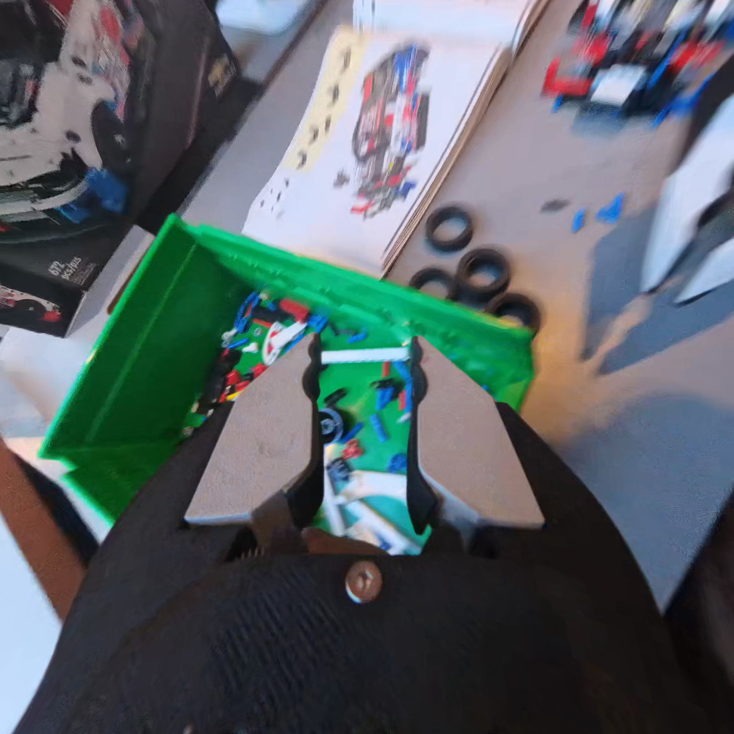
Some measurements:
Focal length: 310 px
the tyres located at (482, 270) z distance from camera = 0.27 meters
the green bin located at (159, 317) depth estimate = 0.26 meters
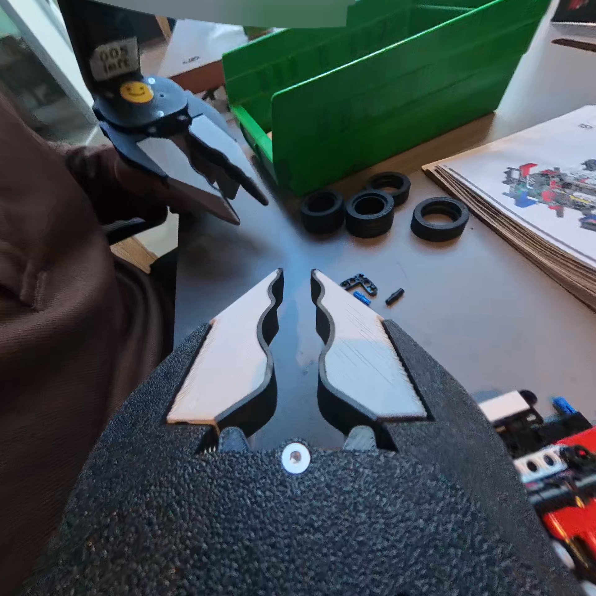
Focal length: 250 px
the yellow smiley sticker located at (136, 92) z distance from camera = 0.22 meters
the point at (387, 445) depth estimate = 0.06 meters
